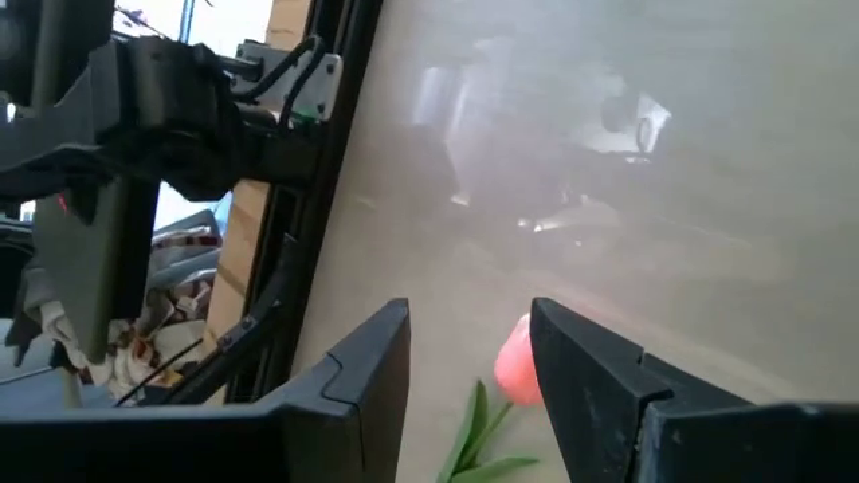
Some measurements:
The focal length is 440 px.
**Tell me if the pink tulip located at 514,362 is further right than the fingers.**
Yes.

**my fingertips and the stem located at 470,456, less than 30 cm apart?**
Yes.

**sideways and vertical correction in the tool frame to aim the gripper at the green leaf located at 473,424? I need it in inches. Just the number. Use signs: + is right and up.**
[0.4, -5.2]

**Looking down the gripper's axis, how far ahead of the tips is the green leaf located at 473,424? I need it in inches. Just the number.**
4.0

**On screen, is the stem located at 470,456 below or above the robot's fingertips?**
Below.

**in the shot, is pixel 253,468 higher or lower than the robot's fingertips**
Lower.

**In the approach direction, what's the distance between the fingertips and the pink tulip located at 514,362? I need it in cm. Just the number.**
8.4

